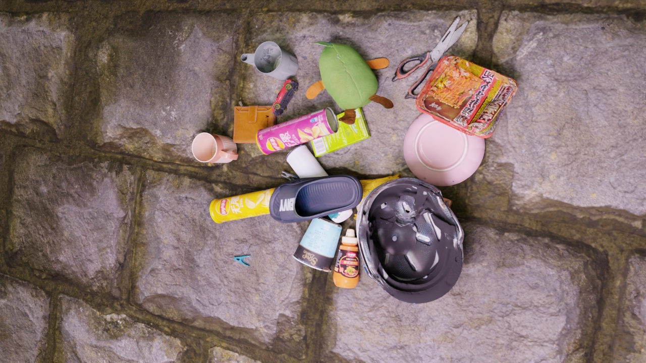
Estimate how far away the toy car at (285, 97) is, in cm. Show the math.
Edge pixels: (294, 80), (274, 114)
Real span across the view: about 10.8 cm
Span in pixels = sqrt((294 - 274)^2 + (114 - 80)^2) = 39 px
Focal length: about 460 px
Depth = focal length * real span / span in pixels = 460 * 10.8 / 39 = 127.4 cm
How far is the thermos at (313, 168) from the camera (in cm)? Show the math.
Edge pixels: (293, 149), (346, 219)
Real span across the view: about 23.1 cm
Span in pixels = sqrt((346 - 293)^2 + (219 - 149)^2) = 88 px
Depth = focal length * real span / span in pixels = 460 * 23.1 / 88 = 120.8 cm
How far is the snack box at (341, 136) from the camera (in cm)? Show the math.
Edge pixels: (310, 143), (366, 121)
Real span across the view: about 15.8 cm
Span in pixels = sqrt((366 - 310)^2 + (143 - 121)^2) = 60 px
Depth = focal length * real span / span in pixels = 460 * 15.8 / 60 = 121.1 cm
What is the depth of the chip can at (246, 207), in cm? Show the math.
Edge pixels: (209, 212), (270, 200)
Real span across the view: about 17.4 cm
Span in pixels = sqrt((270 - 209)^2 + (212 - 200)^2) = 62 px
Depth = focal length * real span / span in pixels = 460 * 17.4 / 62 = 129.1 cm
